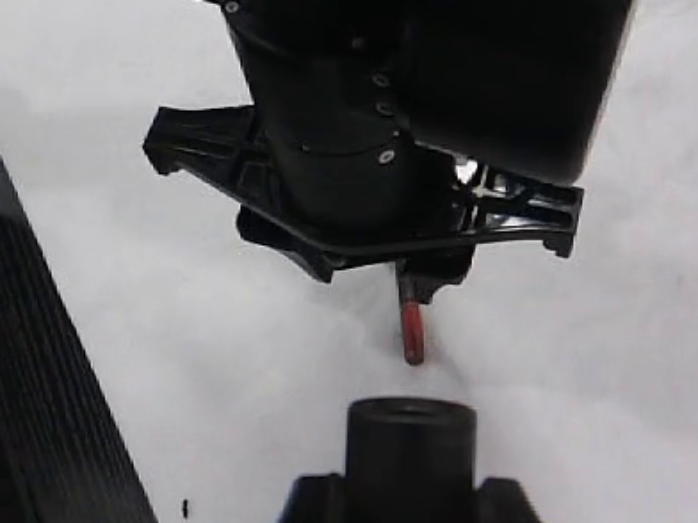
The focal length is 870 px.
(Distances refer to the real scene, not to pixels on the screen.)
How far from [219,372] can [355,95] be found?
8.80 inches

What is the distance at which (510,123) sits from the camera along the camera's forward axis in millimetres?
227

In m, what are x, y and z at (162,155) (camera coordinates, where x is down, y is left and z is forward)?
(-0.038, 0.066, 0.319)

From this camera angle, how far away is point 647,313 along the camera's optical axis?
419 millimetres

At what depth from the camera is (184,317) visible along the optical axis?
445 mm

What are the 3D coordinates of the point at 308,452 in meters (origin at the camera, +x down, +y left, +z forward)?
(0.088, 0.018, 0.401)

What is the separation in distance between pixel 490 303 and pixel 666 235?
99 millimetres

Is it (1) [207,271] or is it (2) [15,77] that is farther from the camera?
(2) [15,77]

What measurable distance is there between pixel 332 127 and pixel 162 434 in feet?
0.720

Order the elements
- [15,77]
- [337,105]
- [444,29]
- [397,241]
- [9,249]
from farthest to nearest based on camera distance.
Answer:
[15,77]
[9,249]
[397,241]
[337,105]
[444,29]

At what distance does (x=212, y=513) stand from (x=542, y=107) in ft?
0.829

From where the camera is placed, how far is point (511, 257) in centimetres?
44.4

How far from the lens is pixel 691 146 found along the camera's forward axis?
0.468 m

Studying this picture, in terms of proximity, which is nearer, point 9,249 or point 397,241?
point 397,241

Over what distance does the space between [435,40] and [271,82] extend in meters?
0.048

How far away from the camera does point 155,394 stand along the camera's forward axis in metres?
0.425

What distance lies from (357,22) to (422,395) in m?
0.230

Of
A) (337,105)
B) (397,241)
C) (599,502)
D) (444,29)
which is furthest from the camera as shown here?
(599,502)

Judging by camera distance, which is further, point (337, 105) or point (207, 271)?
point (207, 271)

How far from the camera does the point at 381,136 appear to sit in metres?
0.253

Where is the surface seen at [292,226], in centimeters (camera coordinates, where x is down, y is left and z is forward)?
(-1.2, 1.9, 30.4)

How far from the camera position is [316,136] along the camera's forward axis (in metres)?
0.252

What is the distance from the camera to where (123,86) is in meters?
0.531
